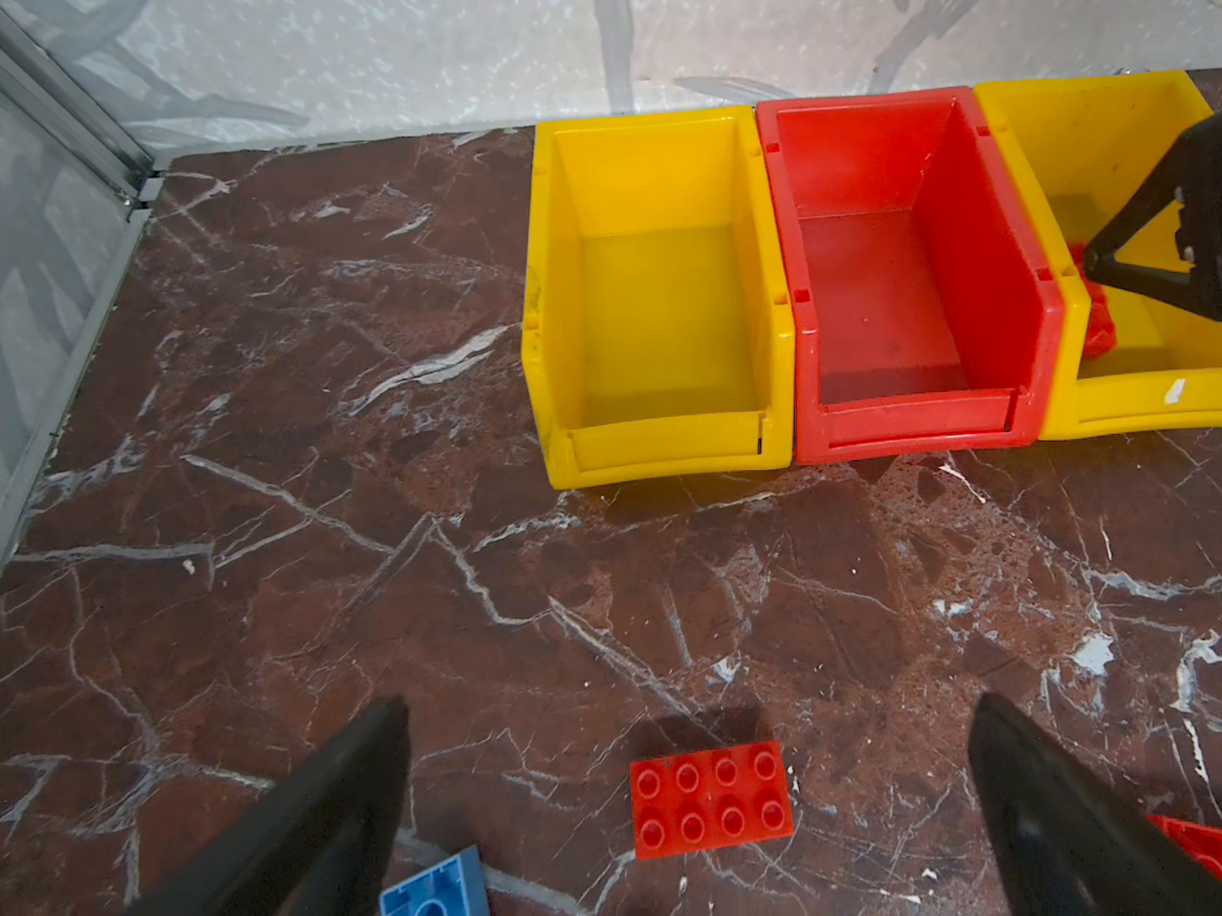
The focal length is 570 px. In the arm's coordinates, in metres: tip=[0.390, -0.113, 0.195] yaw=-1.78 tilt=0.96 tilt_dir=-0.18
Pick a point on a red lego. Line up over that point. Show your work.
Red lego: at (710, 798)
Going straight down, the gripper lands at: (694, 736)
Offset right in the image: about 0.007 m
Offset up in the image: about -0.021 m
Image right, in the arm's axes = (cos(yaw), sin(yaw)) = (cos(-1.78), sin(-1.78)) = (-0.208, -0.978)
Image up, in the arm's axes = (-sin(yaw), cos(yaw)) = (0.978, -0.208)
Move = offset right * image right + offset up * image up = 0.007 * (-0.208, -0.978) + (-0.021) * (0.978, -0.208) = (-0.022, -0.002) m
New position = tip + move = (0.390, -0.113) + (-0.022, -0.002) = (0.368, -0.115) m
Distance to move = sqrt((-0.022)^2 + (-0.002)^2) = 0.022 m
Lined up before the move (within 0.02 m)? 0.022 >= 0.02, so no
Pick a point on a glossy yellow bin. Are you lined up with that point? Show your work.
Glossy yellow bin: at (1082, 132)
Going straight down, the gripper lands at: (694, 736)
Offset right in the image: about 0.233 m
Offset up in the image: about 0.291 m
Image right, in the arm's axes = (cos(yaw), sin(yaw)) = (cos(-1.78), sin(-1.78)) = (-0.208, -0.978)
Image up, in the arm's axes = (-sin(yaw), cos(yaw)) = (0.978, -0.208)
Move = offset right * image right + offset up * image up = 0.233 * (-0.208, -0.978) + 0.291 * (0.978, -0.208) = (0.236, -0.288) m
New position = tip + move = (0.390, -0.113) + (0.236, -0.288) = (0.626, -0.401) m
Distance to move = sqrt(0.236^2 + (-0.288)^2) = 0.372 m
Lined up (within 0.02 m)? 0.372 >= 0.02, so no
